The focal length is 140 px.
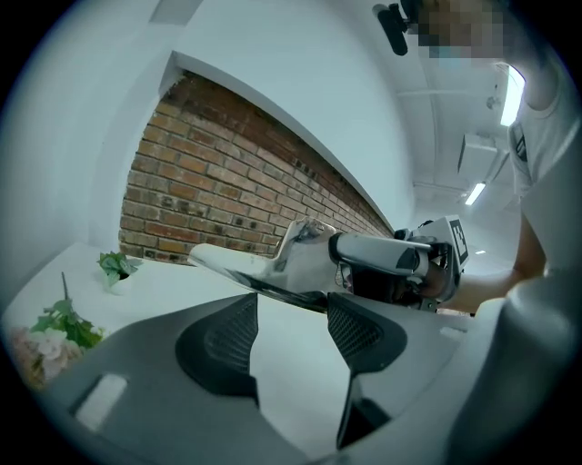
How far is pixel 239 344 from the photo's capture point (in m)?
0.066

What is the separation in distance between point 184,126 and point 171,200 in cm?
28.7

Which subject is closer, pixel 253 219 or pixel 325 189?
pixel 253 219

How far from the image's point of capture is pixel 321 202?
3.021 feet

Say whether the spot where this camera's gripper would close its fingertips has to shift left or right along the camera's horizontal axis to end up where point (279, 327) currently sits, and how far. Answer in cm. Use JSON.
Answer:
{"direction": "left", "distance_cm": 3.9}

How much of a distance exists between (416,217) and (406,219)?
117.1 centimetres

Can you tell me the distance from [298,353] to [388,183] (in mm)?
1718

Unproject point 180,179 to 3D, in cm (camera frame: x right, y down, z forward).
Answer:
(-42.3, -19.3, 42.0)

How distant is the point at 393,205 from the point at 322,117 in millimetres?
1655

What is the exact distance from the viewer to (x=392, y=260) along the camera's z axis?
0.101 metres

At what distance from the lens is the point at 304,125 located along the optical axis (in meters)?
0.516

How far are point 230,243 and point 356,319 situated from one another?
0.647 m

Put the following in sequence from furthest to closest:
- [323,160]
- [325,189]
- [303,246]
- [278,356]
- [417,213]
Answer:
[417,213], [325,189], [323,160], [278,356], [303,246]

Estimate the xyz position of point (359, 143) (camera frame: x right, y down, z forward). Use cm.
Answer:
(46.3, -60.0, 79.8)

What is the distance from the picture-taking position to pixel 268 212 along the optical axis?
2.303 feet

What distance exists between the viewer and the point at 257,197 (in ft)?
2.105

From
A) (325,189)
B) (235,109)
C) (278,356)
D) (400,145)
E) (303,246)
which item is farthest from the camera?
(400,145)

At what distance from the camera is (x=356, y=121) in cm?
72.4

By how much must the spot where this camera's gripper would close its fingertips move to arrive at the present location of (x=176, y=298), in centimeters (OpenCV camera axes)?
(-26.2, 9.7, 12.2)

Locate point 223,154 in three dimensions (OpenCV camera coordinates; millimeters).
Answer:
(-283, -311, 491)

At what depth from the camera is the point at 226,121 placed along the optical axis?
0.448 metres

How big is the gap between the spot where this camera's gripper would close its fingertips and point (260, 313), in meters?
0.279

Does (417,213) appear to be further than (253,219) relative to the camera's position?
Yes

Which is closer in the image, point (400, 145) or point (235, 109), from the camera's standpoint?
point (235, 109)

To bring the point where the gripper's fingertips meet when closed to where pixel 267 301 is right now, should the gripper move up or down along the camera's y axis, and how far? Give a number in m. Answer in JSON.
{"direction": "down", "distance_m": 0.157}

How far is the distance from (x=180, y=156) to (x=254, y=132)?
32.7 centimetres

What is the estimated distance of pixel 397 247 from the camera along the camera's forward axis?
0.101 m
